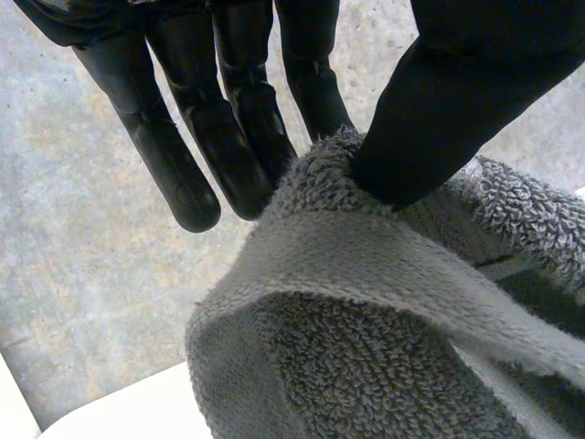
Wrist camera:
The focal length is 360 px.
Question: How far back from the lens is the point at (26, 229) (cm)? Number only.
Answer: 53.8

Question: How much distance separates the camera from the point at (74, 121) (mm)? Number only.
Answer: 541

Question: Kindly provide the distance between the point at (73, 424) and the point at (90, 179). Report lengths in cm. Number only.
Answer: 36.9

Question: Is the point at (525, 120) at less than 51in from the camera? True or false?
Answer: true

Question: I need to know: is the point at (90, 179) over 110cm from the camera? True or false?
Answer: false

